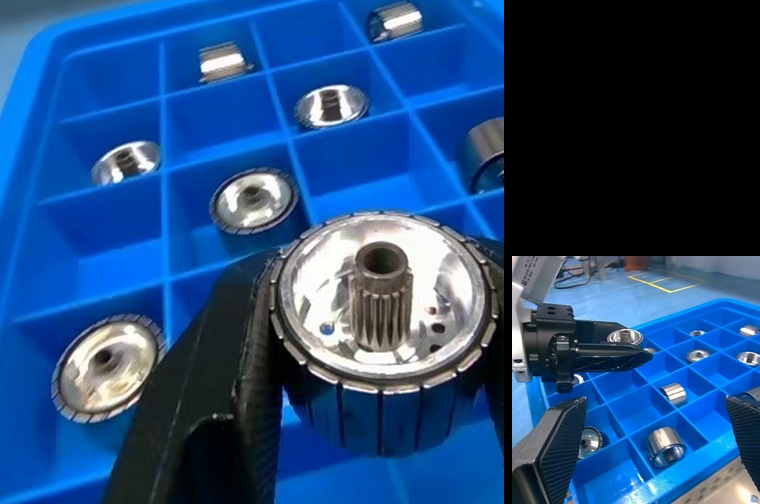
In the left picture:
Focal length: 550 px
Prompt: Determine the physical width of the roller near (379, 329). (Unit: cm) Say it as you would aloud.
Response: three centimetres

